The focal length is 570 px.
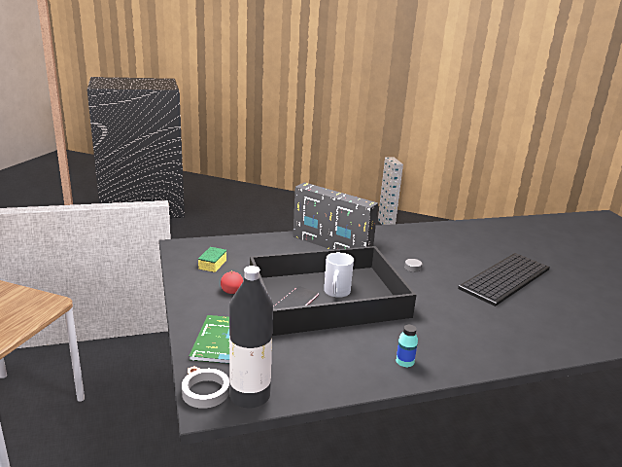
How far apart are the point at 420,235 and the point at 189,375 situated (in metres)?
1.08

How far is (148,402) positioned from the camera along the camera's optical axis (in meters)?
2.36

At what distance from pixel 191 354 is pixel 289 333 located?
0.830 ft

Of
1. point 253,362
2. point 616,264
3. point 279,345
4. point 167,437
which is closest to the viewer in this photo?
point 253,362

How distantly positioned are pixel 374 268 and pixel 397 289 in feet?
0.56

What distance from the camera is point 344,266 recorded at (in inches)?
63.30

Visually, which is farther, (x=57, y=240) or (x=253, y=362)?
(x=57, y=240)

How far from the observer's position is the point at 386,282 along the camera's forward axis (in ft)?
5.64

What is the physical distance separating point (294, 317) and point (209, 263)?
402 millimetres

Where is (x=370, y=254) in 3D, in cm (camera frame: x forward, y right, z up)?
(180.1, 19.0, -6.6)

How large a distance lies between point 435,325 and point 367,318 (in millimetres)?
190

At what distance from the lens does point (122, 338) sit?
107.80 inches

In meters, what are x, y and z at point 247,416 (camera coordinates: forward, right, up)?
(1.203, -0.132, -0.383)

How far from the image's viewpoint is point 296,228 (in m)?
1.98

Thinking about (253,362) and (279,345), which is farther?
(279,345)

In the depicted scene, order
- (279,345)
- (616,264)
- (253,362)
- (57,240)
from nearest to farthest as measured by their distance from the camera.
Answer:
(253,362) < (279,345) < (616,264) < (57,240)

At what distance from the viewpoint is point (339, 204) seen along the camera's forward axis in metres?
1.85

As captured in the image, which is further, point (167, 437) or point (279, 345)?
point (167, 437)

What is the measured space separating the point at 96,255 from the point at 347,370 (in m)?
1.58

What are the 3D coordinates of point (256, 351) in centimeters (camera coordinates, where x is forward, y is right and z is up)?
(116.8, -11.1, -24.0)

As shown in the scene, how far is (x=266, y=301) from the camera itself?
1148 mm

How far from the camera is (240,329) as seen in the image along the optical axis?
3.761ft

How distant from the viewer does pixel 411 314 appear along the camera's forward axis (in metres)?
1.57
